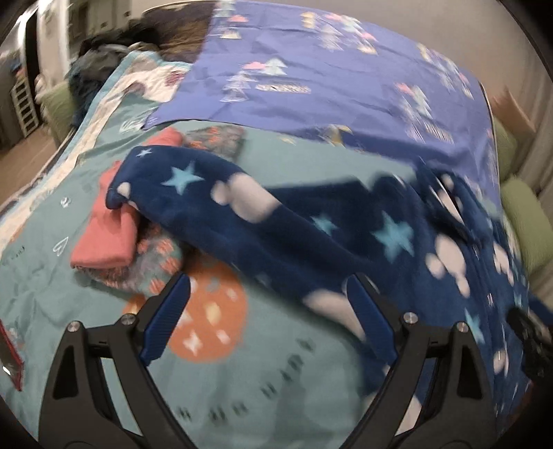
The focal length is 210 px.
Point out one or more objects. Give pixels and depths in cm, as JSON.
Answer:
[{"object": "teal printed cover", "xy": [242, 380], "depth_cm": 11.9}]

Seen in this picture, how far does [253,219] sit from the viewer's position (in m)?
0.20

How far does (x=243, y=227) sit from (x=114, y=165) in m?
0.33

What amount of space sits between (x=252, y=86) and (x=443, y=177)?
58.7cm

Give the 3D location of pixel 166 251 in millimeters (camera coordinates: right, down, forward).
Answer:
(-96, 31, 184)

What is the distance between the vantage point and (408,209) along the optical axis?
21.1cm

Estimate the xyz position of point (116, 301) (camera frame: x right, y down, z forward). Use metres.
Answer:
(-0.177, 0.096, 0.190)

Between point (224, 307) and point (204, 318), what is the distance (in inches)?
0.80

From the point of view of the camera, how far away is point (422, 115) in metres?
0.56

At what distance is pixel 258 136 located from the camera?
1.158 feet

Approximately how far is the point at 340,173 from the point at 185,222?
219mm

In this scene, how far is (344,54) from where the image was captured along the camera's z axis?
2.023 ft

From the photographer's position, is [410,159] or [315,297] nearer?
[315,297]

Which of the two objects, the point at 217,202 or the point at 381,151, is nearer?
the point at 217,202

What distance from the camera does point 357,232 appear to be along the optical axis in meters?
0.19

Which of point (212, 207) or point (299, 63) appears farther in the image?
point (299, 63)

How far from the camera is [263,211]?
19.7 cm

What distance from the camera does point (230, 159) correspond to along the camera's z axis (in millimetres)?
288
